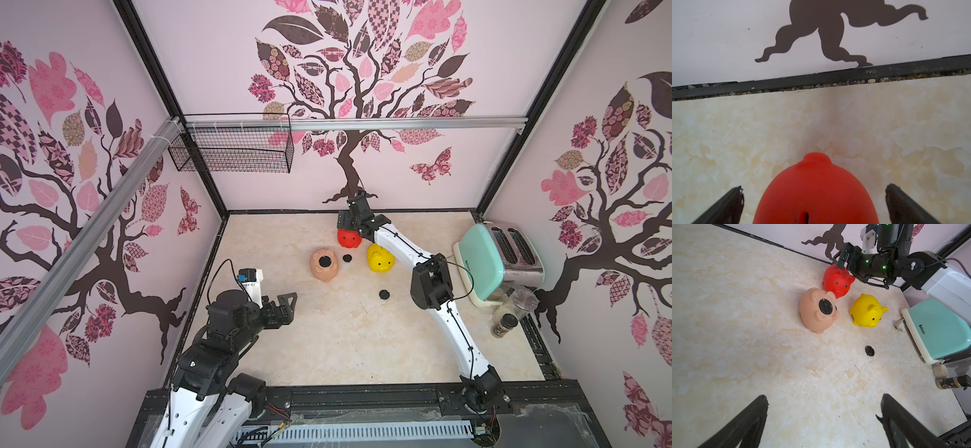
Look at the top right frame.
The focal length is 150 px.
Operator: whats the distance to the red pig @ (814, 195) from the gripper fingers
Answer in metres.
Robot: roughly 0.002 m
